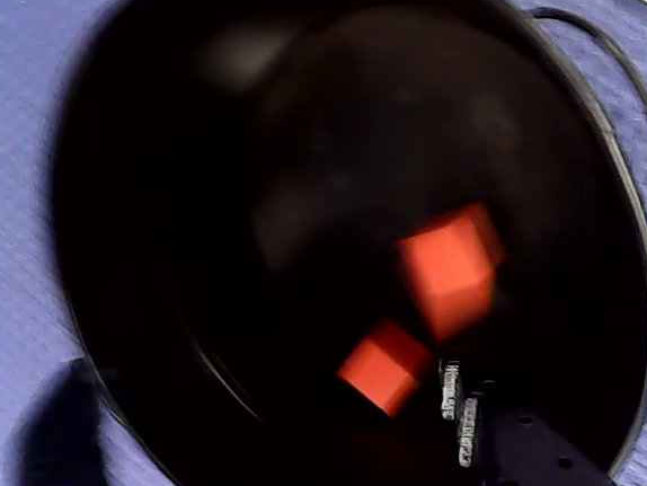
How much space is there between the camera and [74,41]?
24.9 centimetres

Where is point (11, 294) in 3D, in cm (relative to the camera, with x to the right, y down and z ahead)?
(-16.3, 2.7, 27.9)

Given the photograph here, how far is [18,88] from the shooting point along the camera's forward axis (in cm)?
25.8

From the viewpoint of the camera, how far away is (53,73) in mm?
254

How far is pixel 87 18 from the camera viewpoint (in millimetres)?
245

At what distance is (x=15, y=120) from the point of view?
0.26 metres

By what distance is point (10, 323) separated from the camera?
0.925 feet

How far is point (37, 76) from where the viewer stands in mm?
255

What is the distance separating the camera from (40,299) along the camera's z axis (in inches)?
10.98

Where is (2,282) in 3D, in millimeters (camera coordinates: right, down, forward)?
(-168, 21, 279)

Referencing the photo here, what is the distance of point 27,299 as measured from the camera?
0.28 m

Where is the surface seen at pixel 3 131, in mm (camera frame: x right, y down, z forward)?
(-162, -55, 263)
